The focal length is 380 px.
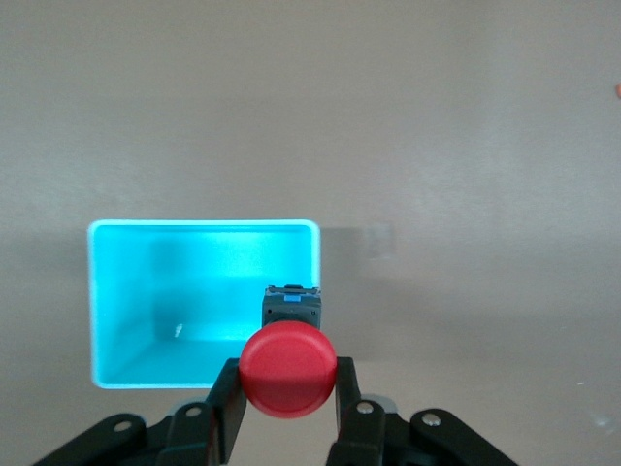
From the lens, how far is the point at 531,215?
12.03 inches

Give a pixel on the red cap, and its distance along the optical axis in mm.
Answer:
(289,370), 142 mm

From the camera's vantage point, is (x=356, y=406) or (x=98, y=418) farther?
(x=98, y=418)

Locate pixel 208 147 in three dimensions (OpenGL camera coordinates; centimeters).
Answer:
(-8.4, 7.2, -29.9)

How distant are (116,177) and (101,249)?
0.085 meters

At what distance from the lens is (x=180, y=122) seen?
0.297m

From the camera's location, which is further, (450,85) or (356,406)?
(450,85)

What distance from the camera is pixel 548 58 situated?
0.980 ft

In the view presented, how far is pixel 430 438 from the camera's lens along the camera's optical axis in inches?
3.95

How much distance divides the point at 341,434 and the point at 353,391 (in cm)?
2.9

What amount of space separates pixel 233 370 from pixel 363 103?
23.0cm

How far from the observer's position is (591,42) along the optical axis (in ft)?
0.979

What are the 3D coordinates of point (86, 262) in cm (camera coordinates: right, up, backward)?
(-18.3, -2.1, -30.2)

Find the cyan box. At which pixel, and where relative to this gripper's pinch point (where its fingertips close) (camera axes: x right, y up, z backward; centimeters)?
(126, 290), offset (-12.5, 2.4, -10.6)

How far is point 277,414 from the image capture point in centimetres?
14.4

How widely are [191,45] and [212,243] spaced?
157mm

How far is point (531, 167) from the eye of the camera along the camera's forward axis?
11.94 inches

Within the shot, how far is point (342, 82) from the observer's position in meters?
0.297

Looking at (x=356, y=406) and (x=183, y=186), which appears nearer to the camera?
(x=356, y=406)
